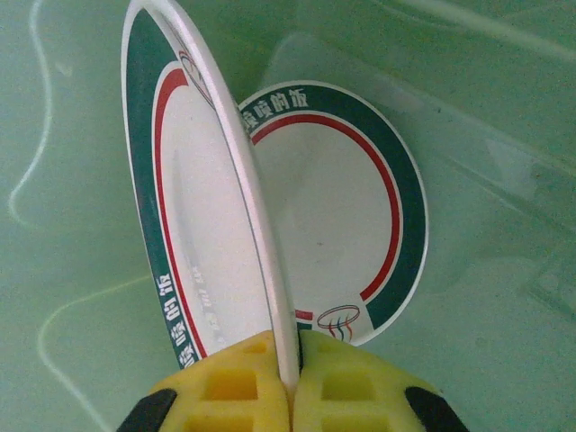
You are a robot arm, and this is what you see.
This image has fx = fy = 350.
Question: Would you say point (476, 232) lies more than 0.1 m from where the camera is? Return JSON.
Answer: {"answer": true}

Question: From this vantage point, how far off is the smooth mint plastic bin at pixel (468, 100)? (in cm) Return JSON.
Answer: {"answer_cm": 19.0}

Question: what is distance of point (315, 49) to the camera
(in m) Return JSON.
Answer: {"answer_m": 0.242}

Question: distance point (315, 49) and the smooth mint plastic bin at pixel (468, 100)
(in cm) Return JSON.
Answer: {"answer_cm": 10.7}

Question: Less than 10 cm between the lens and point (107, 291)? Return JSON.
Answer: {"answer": false}

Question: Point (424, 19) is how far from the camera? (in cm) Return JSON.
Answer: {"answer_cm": 20.0}

